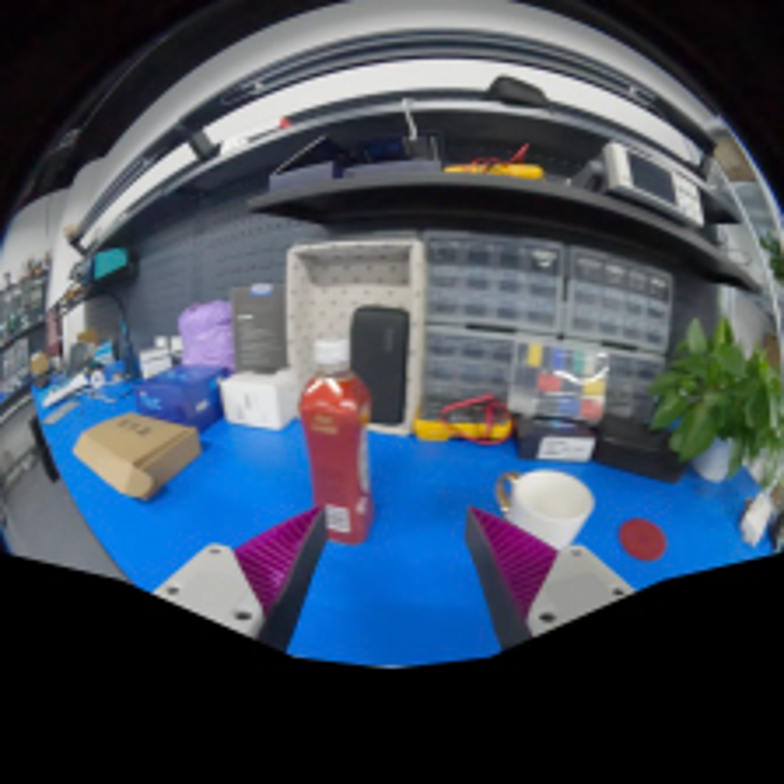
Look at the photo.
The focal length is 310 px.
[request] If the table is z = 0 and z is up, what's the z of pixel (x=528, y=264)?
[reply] Approximately 33.3 cm.
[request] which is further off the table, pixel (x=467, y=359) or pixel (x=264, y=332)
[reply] Pixel (x=264, y=332).
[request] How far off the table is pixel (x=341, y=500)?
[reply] Approximately 7.1 cm.
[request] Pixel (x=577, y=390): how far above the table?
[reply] Approximately 11.3 cm.
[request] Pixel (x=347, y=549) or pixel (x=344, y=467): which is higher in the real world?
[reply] Pixel (x=344, y=467).
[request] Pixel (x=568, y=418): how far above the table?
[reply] Approximately 6.1 cm.
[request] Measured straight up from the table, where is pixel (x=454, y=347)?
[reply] Approximately 15.7 cm.
